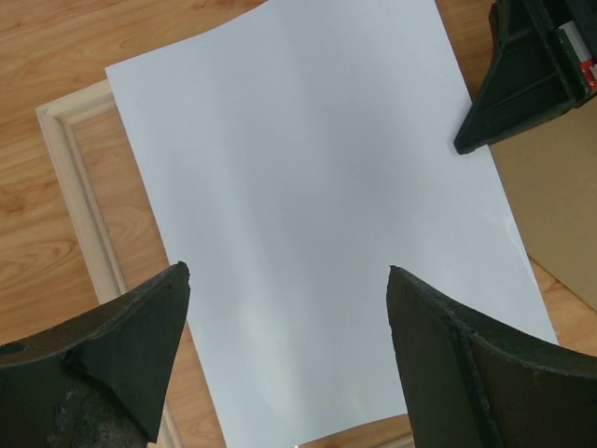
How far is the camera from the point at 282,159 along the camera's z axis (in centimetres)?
37.6

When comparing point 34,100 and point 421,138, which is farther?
point 34,100

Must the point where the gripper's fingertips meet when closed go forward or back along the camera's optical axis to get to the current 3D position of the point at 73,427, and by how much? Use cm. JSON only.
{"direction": "back", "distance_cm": 8.1}

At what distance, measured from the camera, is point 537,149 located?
387 mm

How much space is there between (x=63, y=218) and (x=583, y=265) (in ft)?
1.647

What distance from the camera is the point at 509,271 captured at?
334 mm

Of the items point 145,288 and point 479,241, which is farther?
point 479,241

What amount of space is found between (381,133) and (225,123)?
0.145 meters

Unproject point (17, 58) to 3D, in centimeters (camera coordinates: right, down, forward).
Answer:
(-29.1, -17.1, 40.7)

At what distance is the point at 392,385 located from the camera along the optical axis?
37.4 centimetres

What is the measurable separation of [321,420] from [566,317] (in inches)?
9.83

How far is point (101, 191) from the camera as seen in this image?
394mm

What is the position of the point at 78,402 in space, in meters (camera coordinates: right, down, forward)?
(-0.039, 0.032, 0.070)

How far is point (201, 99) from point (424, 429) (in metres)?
0.351

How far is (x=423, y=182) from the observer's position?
351mm

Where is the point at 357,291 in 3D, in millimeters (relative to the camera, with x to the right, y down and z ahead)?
(54, 62, 373)

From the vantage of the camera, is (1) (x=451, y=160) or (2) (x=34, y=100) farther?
(2) (x=34, y=100)

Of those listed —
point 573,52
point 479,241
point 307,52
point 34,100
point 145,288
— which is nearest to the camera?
point 145,288

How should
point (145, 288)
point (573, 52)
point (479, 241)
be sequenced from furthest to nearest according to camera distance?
point (479, 241)
point (573, 52)
point (145, 288)

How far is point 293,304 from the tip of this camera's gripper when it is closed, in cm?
23.7

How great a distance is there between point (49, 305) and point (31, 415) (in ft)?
1.278

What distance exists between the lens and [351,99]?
363 millimetres

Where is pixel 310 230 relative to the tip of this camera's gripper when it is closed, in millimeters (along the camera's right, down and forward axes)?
(15, -13, 225)

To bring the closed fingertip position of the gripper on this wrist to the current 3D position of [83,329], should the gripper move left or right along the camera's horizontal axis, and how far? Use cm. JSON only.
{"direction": "left", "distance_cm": 4.1}

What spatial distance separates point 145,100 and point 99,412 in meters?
0.364

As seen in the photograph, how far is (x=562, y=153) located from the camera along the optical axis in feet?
1.267

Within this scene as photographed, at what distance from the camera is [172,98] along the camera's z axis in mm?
386
